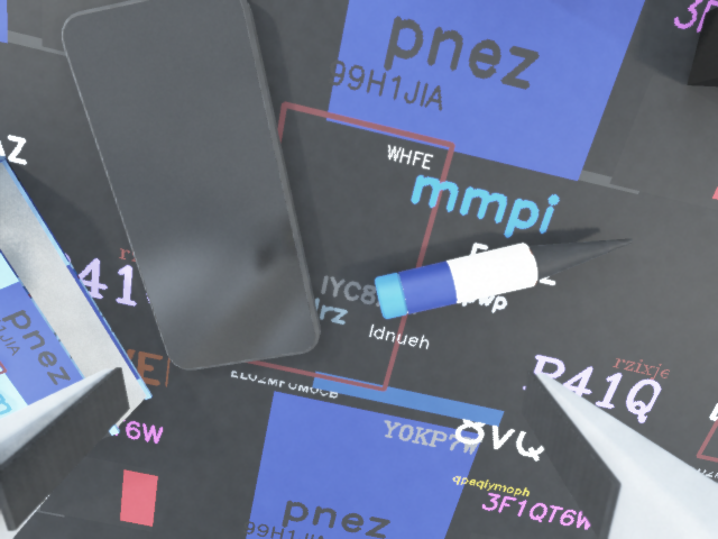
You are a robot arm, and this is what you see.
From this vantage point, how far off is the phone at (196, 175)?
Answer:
155 mm.
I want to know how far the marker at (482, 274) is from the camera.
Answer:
154 mm.
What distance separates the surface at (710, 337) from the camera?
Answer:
179 mm.
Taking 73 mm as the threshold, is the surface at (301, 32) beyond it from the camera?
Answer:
Yes.
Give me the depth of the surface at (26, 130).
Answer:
160 mm.
